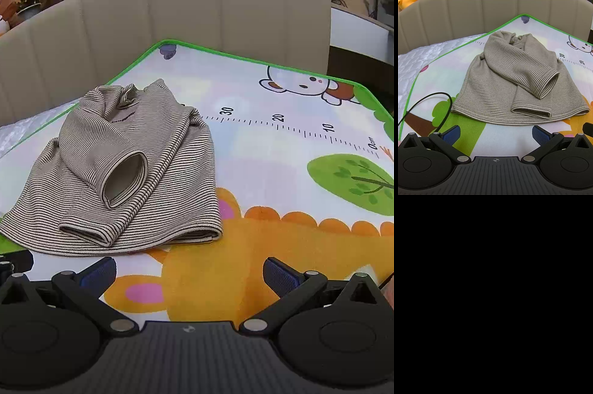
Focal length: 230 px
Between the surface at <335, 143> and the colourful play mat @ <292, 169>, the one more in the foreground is the colourful play mat @ <292, 169>.
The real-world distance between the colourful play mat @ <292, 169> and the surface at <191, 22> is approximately 49.2 centimeters.
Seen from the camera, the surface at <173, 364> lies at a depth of 4.0 centimeters.
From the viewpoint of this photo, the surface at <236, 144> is 34.1 centimeters away.
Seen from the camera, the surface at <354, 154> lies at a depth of 31.3 centimeters.
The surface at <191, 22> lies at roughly 47.5 centimeters from the camera.
